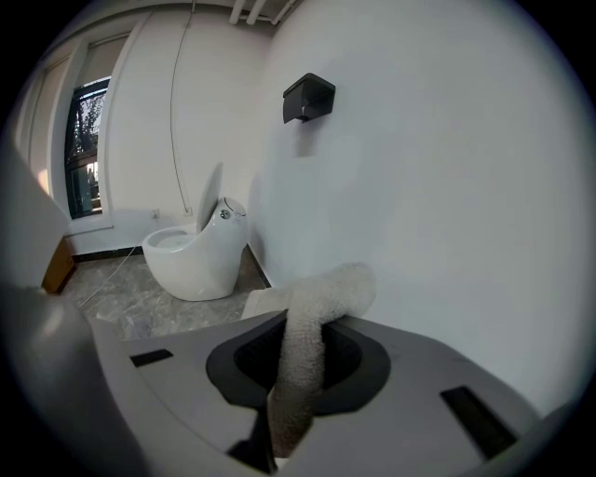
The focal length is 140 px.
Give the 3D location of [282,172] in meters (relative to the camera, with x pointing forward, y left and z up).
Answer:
(0.708, 0.093, 0.372)

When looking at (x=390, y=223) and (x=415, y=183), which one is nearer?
(x=415, y=183)

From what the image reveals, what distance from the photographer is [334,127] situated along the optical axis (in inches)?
15.12

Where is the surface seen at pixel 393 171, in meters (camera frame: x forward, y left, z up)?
(0.267, -0.215, 0.161)

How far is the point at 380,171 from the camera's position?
29.4 cm

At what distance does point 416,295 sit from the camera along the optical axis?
0.246 metres

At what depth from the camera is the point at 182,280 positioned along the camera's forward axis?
27.30 inches

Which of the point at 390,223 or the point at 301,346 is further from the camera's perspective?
the point at 390,223

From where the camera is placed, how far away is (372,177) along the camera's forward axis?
1.031 ft

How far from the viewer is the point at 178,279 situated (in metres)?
0.676

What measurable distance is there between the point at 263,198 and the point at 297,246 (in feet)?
1.795

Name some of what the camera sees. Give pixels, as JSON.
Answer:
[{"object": "black wall box", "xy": [309, 97]}, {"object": "cloth", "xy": [300, 374]}]

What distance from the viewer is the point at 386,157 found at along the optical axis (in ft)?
0.896

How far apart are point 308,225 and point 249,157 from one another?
1.178 m

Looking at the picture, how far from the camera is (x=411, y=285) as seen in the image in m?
0.257

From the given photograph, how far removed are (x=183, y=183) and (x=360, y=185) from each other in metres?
1.638

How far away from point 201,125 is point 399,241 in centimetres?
183.7

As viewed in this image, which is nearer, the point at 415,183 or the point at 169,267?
the point at 415,183
